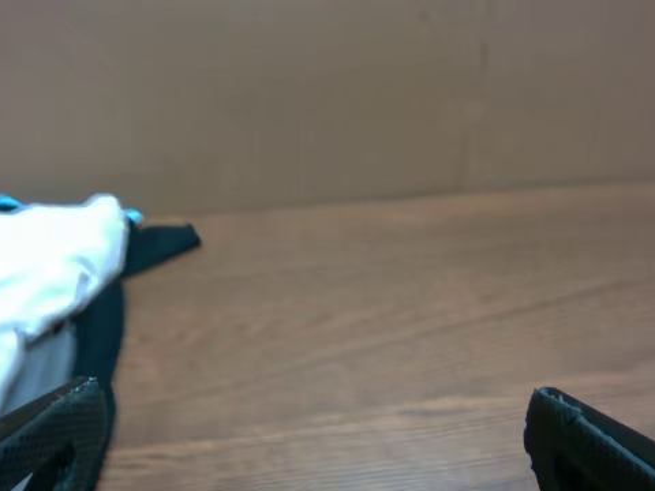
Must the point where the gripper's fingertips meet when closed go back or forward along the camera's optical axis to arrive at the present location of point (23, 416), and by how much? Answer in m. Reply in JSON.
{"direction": "back", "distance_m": 0.024}

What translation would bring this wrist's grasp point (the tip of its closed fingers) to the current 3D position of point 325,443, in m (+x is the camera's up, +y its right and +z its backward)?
(-0.111, 0.001, -0.228)

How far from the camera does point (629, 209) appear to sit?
683 millimetres

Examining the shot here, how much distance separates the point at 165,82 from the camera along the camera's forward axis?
1.774 ft

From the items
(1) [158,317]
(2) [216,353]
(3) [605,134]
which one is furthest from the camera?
(3) [605,134]

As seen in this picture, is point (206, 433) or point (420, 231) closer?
point (206, 433)

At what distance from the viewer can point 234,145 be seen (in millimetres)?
600

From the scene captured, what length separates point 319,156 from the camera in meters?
0.637

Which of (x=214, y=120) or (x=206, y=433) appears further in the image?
(x=214, y=120)

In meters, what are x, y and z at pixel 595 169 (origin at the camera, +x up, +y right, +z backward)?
(0.131, 0.463, -0.770)

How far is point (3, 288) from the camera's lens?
37.2 cm

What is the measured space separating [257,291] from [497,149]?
1.501ft

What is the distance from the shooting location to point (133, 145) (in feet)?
1.869

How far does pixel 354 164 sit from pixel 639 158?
20.58 inches

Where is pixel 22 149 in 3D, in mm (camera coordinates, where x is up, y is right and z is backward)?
(120, -381, -541)

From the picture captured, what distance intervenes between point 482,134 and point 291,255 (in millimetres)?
364

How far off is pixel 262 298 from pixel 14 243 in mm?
254

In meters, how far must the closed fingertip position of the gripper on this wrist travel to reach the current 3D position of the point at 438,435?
0.275

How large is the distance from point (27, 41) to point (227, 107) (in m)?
0.229

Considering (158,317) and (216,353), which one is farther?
(158,317)

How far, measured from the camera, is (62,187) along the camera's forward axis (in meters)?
0.576

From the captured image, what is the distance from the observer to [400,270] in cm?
52.3

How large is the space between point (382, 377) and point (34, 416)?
33.3 cm

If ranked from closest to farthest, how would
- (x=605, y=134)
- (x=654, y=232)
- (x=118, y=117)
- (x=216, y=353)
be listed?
(x=216, y=353) → (x=118, y=117) → (x=654, y=232) → (x=605, y=134)

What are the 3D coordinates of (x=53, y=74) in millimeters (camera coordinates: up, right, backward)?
(200, -320, -508)

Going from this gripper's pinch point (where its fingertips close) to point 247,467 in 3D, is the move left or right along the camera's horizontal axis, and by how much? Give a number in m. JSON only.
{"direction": "left", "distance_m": 0.053}

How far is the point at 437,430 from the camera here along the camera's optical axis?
336 millimetres
